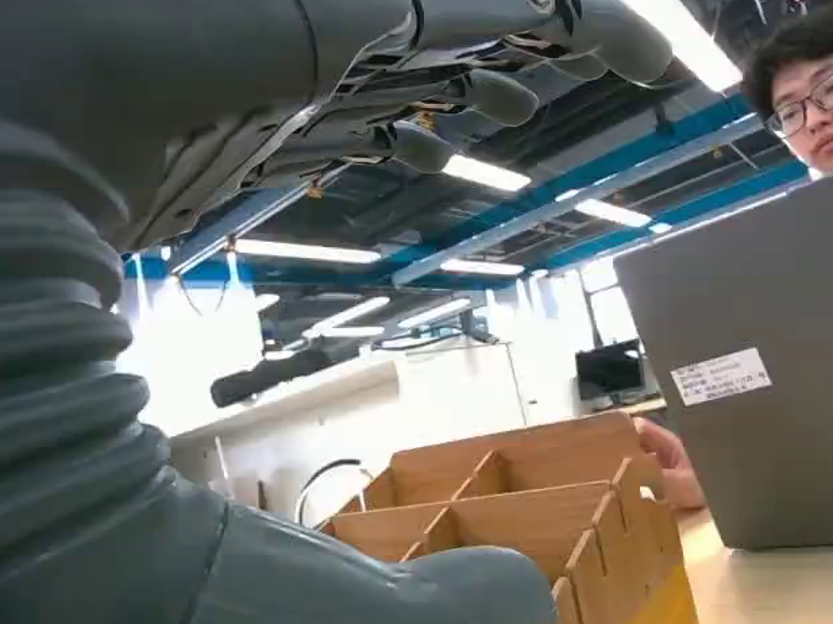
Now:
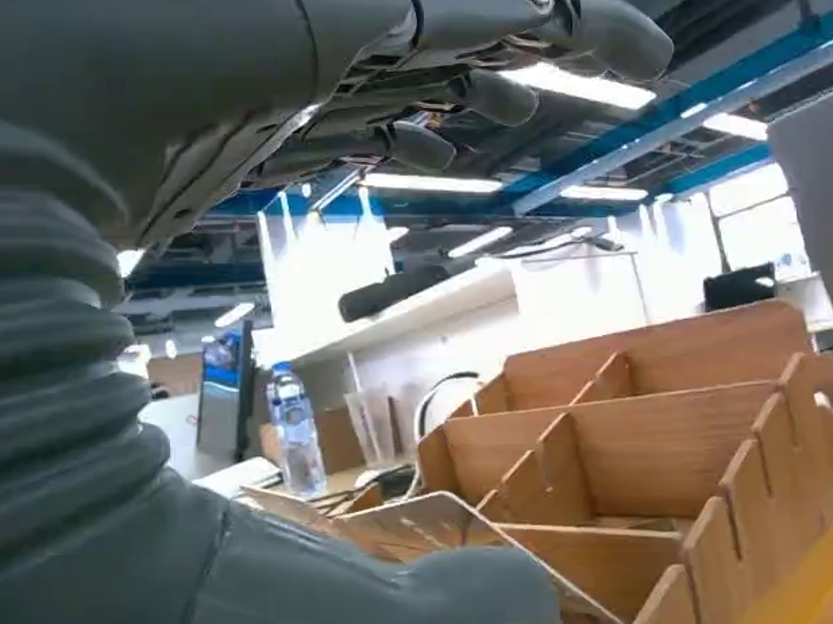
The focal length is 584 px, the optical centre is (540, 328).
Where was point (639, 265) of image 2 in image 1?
[513, 352]
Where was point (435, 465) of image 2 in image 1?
hidden
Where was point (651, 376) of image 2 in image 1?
[519, 470]
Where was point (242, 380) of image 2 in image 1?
hidden
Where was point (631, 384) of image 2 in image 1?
[502, 477]
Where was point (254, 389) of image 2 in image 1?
hidden
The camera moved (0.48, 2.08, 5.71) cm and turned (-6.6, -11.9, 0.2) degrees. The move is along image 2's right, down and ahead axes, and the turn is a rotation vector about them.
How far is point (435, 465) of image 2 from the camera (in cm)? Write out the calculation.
In image 1: hidden, so can't triangulate
Estimated depth ≈ 32.2 cm
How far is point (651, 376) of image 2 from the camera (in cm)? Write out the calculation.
In image 1: (519, 470)
Lens distortion: small
Corrected for the turn = (519, 470) rotated by (6.6, 11.9, -0.2) degrees = (641, 402)
Disparity in y = 402 - 376 = 26 px
Pixels from centre = 402 - 328 = 74 px
Depth = (focal length × move down - pixels from centre × move ahead) / disparity = (584 × 2.08 - 74 × 5.71) / 26 = (1214.72 - 422.54) / 26 = 792.18 / 26 = 30.5 cm
